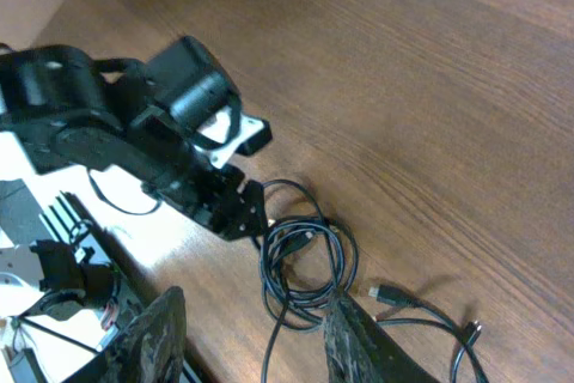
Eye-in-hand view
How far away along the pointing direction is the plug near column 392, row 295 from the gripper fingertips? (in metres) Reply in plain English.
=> To be level with the plug near column 392, row 295, the gripper must still advance 0.271 m.
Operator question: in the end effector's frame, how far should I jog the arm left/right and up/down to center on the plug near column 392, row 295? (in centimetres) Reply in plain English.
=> Aligning the claw with the plug near column 392, row 295 in the gripper frame takes 15.3 cm to the right and 24.6 cm down.
